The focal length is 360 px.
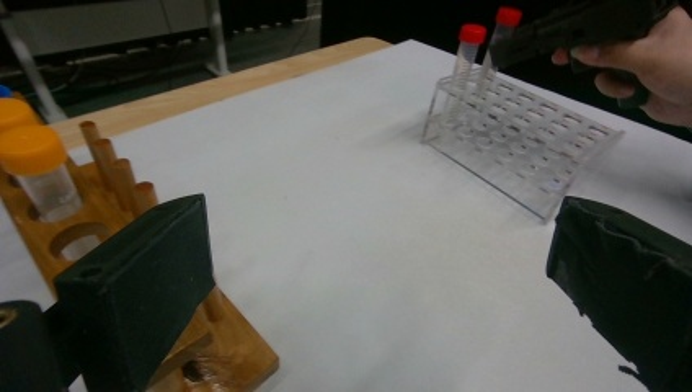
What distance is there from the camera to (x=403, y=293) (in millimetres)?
251

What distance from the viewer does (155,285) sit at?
0.066 metres

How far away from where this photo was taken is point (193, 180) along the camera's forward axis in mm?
317

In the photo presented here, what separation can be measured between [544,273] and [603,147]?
0.119 m

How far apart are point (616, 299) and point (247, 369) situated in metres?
0.176

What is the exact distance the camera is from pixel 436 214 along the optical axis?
314mm

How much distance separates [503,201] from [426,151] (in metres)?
0.097

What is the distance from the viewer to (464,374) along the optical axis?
21.1 cm

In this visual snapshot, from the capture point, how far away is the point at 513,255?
0.940 ft

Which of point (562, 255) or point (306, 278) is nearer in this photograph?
point (562, 255)

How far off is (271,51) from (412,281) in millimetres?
2165

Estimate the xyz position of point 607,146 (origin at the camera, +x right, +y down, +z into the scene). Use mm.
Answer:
(224, -43, 300)

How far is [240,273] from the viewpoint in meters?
0.250

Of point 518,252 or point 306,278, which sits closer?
point 306,278

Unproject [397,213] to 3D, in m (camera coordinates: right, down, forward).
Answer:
(0.045, 0.014, 0.311)

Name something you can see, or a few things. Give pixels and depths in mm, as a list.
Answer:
- orange-capped vials (36, 169): 140 mm

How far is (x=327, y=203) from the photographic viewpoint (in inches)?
12.27

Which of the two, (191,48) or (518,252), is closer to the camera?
(518,252)
